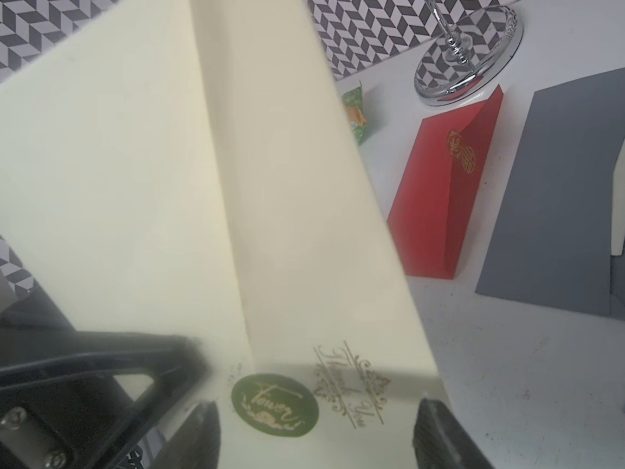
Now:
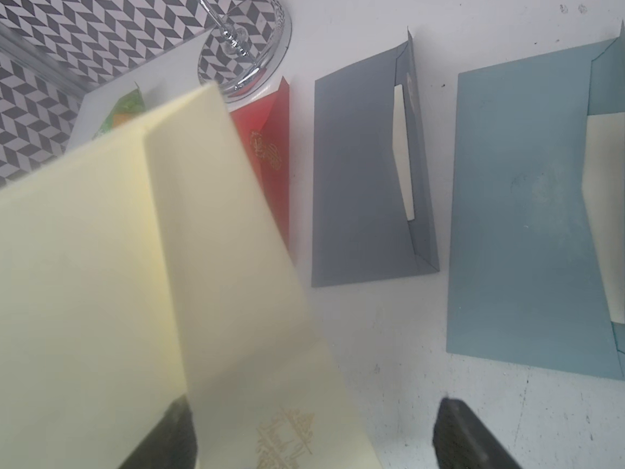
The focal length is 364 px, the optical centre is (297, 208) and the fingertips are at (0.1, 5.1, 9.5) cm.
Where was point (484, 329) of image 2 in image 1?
out of view
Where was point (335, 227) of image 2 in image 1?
[516, 242]
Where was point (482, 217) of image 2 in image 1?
out of view
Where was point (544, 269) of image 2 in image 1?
out of view
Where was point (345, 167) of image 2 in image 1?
[546, 183]
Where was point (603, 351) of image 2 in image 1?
out of view
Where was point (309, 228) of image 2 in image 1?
[488, 236]
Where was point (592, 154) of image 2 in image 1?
out of view
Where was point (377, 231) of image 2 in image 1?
[567, 258]
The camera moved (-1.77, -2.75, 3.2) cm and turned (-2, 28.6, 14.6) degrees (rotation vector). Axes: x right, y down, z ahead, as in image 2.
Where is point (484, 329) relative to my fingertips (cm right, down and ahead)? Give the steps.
Match in image 1: out of view, so can't triangulate
Estimated depth ≈ 24.2 cm
Right of the camera ≈ 12.4 cm
Down from the camera ≈ 7.5 cm
Offset = (right, down, depth) − fingertips = (12.4, 7.5, 24.2) − (0.1, 5.1, 9.5) = (12.3, 2.4, 14.7) cm
If I closed now, would that point be between the fingertips? no
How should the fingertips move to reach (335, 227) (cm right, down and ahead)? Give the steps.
Match in image 1: (516, 242)
Lens distortion: small
With the camera's turn undone = (516, 242) rotated by (2, -28.6, -14.6) degrees = (314, 198)
Parallax in y = 198 − 227 = -29 px
Pixels from centre = 198 − 208 = -10 px
Depth = (focal length × move down − pixels from centre × move ahead) / parallax = (364 × (-2.75) − (-10) × 3.2) / (-29) = (-1001 − (-32)) / (-29) = -969 / (-29) = 33.4 cm
Right of the camera = (x − centre x) × depth / focal length = (335 − 297) × 33.4 / 364 = 3.5 cm
Down from the camera = (y − centre y) × depth / focal length = (227 − 208) × 33.4 / 364 = 1.7 cm
Offset = (right, down, depth) − fingertips = (3.5, 1.7, 33.4) − (0.1, 5.1, 9.5) = (3.4, -3.4, 23.9) cm
If I closed now, would that point be between the fingertips? no
